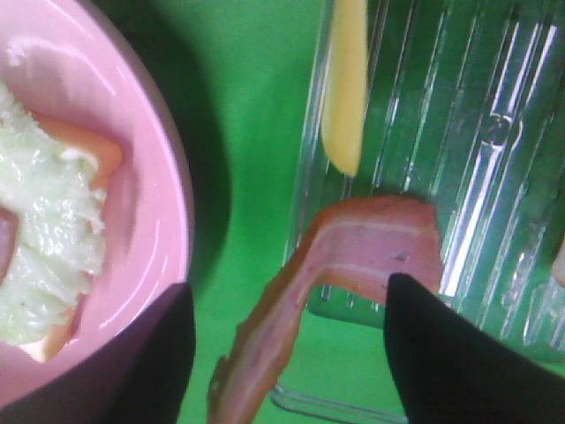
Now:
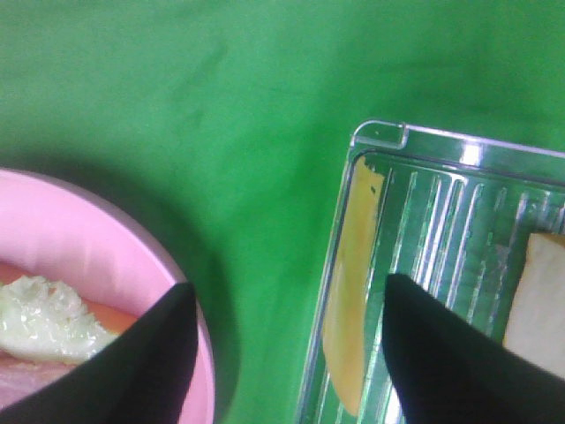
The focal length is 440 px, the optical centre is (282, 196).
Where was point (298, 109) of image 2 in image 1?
out of view
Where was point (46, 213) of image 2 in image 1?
out of view
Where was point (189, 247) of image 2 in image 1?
[155, 38]
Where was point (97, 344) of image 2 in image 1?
[42, 156]
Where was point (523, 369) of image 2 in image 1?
on the gripper
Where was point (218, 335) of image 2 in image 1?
[203, 159]
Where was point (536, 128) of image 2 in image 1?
out of view
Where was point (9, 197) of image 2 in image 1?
out of view
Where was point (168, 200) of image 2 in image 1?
out of view
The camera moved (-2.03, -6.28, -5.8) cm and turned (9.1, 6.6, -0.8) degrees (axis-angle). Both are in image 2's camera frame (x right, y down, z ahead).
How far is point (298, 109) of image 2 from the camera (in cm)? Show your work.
Match in image 1: out of view, so can't triangulate
Depth ≈ 22.2 cm
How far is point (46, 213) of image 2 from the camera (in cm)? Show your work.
Match in image 1: out of view, so can't triangulate
Depth ≈ 22.6 cm
